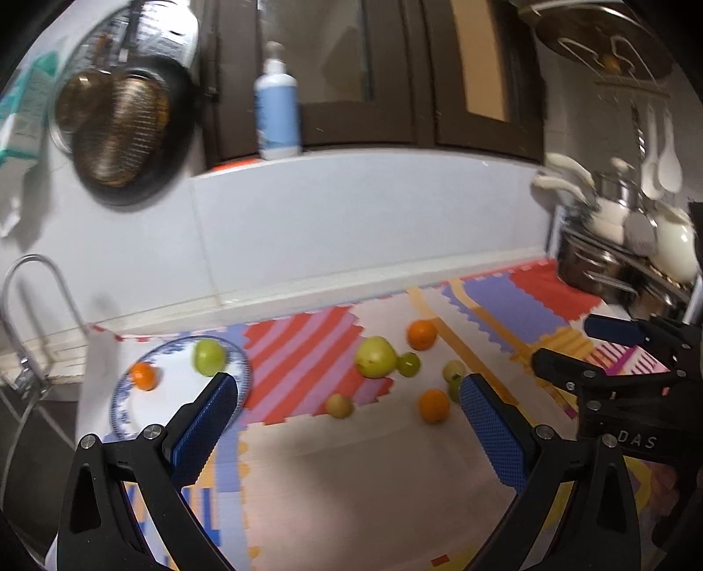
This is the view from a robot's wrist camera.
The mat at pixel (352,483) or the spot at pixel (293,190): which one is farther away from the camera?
The spot at pixel (293,190).
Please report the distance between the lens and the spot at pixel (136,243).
314 mm.
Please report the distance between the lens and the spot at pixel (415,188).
394 mm.
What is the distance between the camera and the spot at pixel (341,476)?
205 mm.
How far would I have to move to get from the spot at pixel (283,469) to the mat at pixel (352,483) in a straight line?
65 mm.
